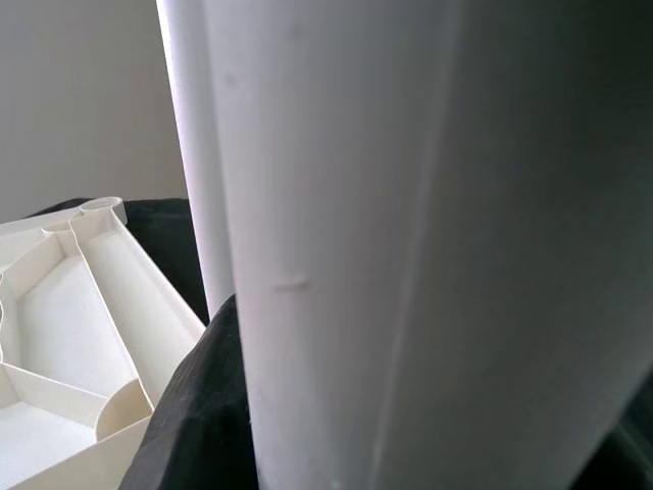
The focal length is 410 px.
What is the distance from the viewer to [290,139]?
0.248ft

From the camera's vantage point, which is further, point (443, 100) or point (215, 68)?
point (215, 68)

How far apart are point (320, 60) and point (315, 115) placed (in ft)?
0.05

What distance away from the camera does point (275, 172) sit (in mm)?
79

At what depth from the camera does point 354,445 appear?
0.06 metres

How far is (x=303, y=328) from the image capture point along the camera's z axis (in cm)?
5.4

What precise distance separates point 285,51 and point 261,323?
0.157 feet

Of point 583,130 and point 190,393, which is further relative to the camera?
point 190,393

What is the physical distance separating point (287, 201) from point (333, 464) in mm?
44

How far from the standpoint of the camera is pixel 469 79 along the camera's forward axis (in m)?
0.04

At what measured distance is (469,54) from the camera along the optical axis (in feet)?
0.14

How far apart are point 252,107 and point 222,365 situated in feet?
0.17

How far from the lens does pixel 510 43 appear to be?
0.138 feet

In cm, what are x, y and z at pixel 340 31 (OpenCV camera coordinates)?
(0.1, -2.3, 4.4)

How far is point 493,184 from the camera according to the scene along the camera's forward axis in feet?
0.15

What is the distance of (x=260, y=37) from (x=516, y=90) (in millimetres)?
55

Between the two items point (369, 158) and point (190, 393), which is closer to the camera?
point (369, 158)

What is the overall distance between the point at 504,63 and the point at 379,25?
14 millimetres

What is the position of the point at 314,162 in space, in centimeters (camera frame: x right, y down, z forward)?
(-0.2, -1.4, 7.2)

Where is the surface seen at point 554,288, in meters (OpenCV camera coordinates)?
(0.028, 0.006, 0.051)

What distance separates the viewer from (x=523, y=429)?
0.204ft
